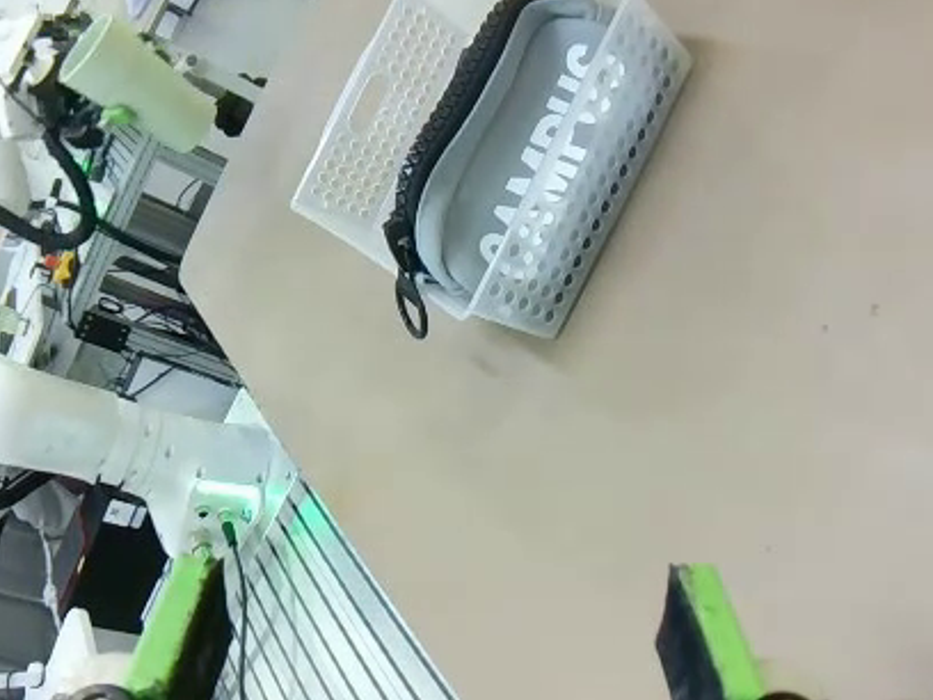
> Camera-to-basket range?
67.4 centimeters
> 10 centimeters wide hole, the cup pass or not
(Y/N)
Y
